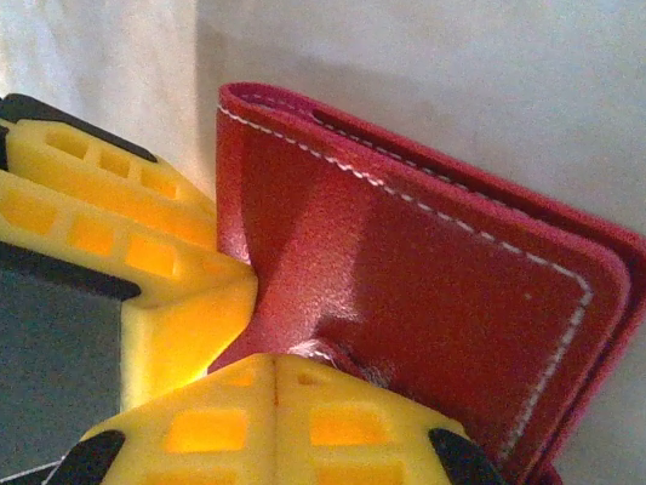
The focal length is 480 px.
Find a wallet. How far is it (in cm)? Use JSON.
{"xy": [481, 297], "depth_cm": 6.4}
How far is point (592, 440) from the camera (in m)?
0.072
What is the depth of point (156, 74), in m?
0.135
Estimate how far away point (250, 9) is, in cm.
10.0
